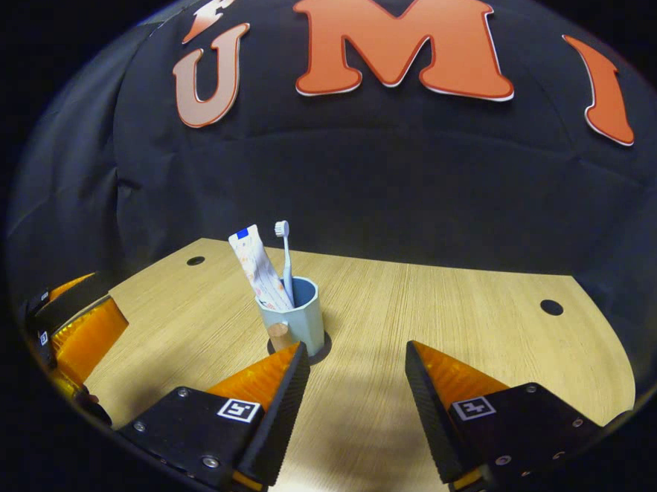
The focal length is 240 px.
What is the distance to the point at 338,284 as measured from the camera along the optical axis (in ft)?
1.637

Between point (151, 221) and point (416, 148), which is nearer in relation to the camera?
point (416, 148)

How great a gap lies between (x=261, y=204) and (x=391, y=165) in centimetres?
31.9

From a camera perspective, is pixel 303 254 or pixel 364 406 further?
pixel 303 254

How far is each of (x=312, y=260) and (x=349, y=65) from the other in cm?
49.9

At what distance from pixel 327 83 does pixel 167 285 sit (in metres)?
0.655

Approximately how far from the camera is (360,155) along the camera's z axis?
39.8 cm

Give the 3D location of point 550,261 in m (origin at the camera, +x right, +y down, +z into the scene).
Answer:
(0.485, 0.041, 0.353)

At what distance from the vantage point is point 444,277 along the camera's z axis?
474 millimetres

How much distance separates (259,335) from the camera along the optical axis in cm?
37.0

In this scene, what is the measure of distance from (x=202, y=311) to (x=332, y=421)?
0.362 m

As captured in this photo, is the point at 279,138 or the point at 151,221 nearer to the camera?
the point at 279,138

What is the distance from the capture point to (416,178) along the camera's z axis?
383mm

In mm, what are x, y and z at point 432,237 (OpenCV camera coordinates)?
(207, -19, 442)

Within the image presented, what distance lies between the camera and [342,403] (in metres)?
0.235

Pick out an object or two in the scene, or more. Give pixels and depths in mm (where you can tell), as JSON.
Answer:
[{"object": "cup", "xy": [297, 315], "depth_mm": 261}, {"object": "coaster", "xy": [323, 354], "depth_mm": 322}, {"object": "toothpaste tube", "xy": [257, 270], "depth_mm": 267}, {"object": "pale toothbrush", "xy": [288, 277]}]

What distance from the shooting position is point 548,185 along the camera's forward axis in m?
0.278

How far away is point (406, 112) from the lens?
32.4 cm
